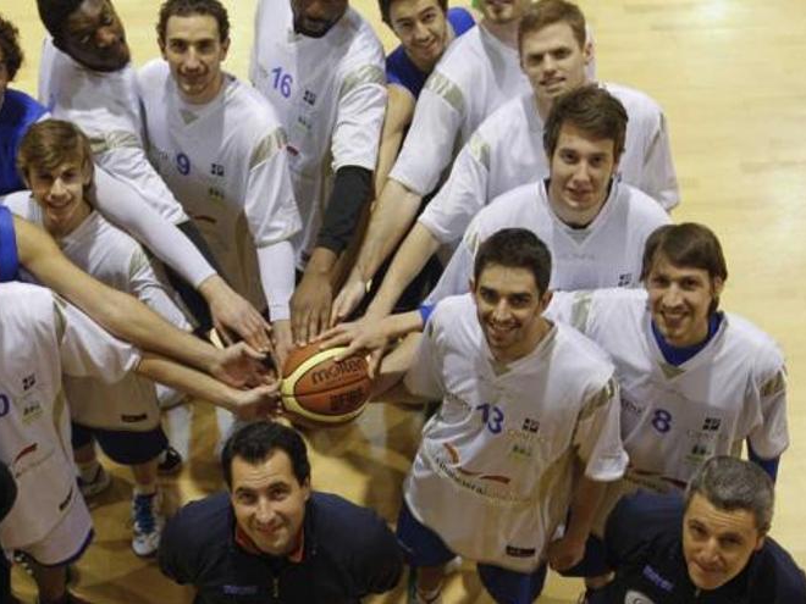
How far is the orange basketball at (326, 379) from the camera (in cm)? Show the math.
Edges: (279, 384), (373, 384)
Physical span ≈ 26.1 cm
Span in pixels = 373 - 279 = 94 px
Focal length ≈ 1330 px
Distance from the camera = focal length · physical span / span in pixels = 1330 · 26.1 / 94 = 369.3 cm
